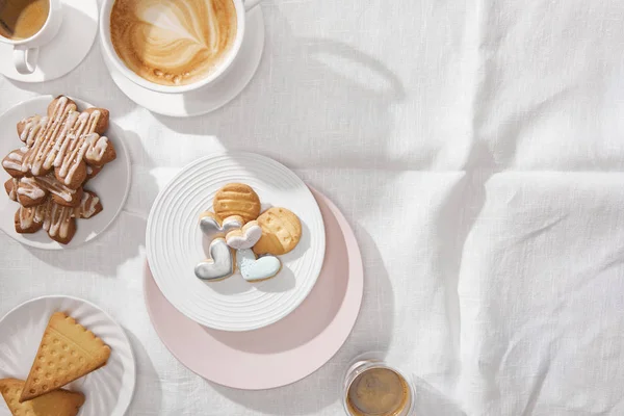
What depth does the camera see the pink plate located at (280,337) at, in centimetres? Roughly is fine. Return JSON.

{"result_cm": 93}

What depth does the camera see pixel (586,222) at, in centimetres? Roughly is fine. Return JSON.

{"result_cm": 93}

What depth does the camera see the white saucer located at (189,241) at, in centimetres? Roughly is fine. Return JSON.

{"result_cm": 91}

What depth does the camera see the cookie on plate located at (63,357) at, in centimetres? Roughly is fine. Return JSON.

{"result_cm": 93}

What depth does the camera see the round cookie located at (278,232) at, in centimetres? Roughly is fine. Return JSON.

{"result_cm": 90}

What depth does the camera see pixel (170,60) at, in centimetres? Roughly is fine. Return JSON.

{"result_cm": 89}

